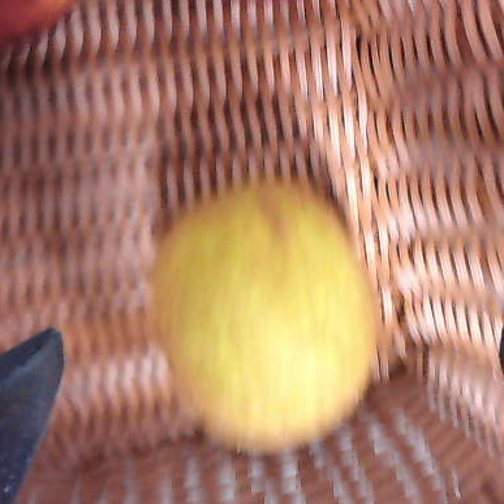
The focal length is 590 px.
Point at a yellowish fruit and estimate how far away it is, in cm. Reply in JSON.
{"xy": [265, 318], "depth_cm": 14.6}
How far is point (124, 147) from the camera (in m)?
0.18
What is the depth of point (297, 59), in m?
0.19
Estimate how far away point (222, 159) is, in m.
0.19
